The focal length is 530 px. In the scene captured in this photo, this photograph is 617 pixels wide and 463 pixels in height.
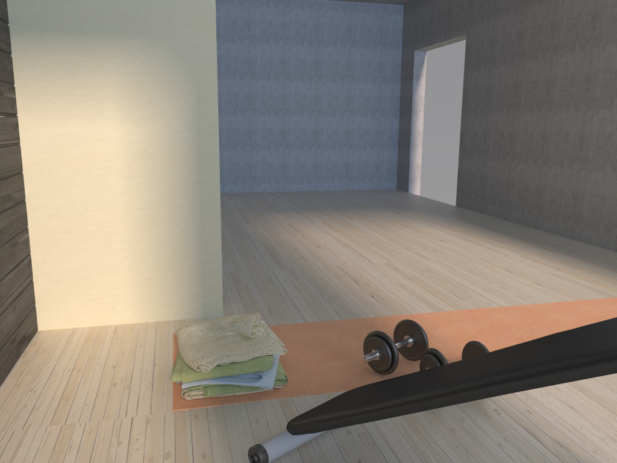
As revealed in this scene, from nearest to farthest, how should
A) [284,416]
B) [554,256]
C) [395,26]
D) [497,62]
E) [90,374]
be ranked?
[284,416] → [90,374] → [554,256] → [497,62] → [395,26]

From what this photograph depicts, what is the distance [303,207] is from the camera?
21.5 feet

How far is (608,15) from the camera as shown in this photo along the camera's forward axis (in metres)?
4.28

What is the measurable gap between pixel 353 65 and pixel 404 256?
4736 mm

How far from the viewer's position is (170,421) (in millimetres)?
1786

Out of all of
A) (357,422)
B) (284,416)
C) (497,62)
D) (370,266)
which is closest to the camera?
(357,422)

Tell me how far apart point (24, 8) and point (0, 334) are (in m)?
1.38

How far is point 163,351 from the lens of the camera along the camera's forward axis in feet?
7.66

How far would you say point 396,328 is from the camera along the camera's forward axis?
2.28 m

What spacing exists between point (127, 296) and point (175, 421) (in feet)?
3.31

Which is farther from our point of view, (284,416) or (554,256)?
(554,256)

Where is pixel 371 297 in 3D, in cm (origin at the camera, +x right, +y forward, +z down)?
(37, 310, 38)

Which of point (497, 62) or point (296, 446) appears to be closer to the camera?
point (296, 446)

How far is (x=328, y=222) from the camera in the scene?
5.50m

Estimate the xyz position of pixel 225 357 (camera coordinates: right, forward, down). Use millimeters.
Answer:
(-296, 1898, 446)

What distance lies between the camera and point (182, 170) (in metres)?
2.58

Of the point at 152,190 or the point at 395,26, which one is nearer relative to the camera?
the point at 152,190

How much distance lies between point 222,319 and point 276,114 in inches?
239

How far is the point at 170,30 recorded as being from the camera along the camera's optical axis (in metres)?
2.45

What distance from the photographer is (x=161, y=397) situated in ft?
6.37

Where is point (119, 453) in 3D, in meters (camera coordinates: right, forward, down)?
(-0.57, 1.61, 0.67)

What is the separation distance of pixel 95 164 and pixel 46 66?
466 millimetres

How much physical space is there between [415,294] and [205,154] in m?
1.47
